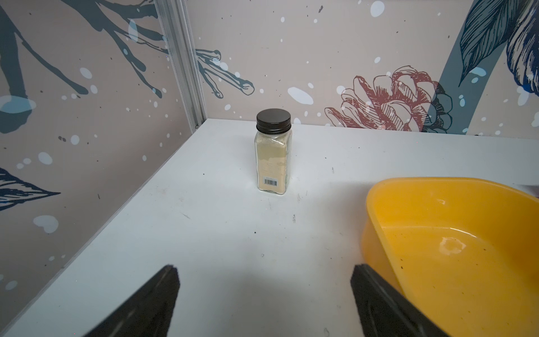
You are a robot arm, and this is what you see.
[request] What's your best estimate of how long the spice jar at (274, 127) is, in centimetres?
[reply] around 10.6 cm
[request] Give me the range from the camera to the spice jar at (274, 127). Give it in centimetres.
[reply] around 21.3 cm
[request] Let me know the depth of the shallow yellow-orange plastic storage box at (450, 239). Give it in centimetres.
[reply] around 20.5 cm
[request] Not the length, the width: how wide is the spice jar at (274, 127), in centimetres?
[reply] around 4.4 cm
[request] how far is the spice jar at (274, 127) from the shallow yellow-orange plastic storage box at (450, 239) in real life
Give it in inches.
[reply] around 8.8 in
